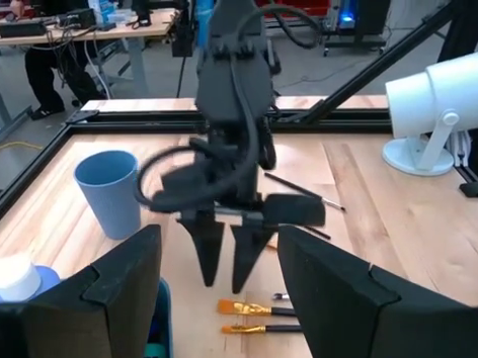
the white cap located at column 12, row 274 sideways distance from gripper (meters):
left by 0.13
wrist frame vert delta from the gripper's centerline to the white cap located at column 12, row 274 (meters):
down by 0.08
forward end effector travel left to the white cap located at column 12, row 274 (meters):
0.09
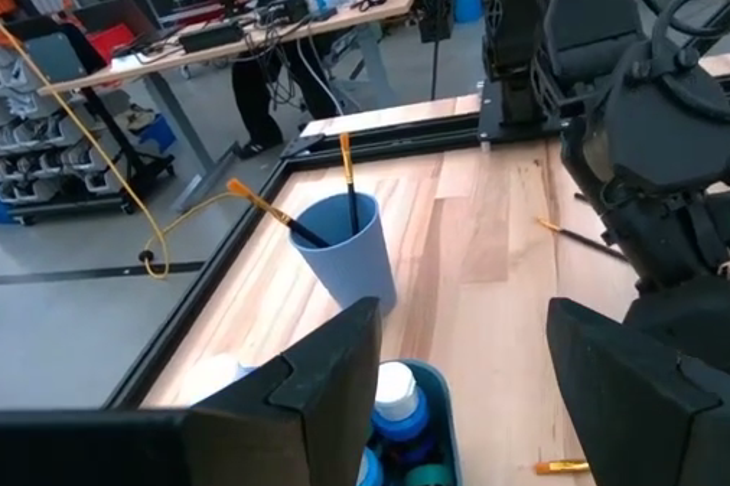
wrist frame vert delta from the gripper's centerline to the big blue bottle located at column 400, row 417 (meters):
down by 0.13
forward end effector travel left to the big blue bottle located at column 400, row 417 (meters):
0.12
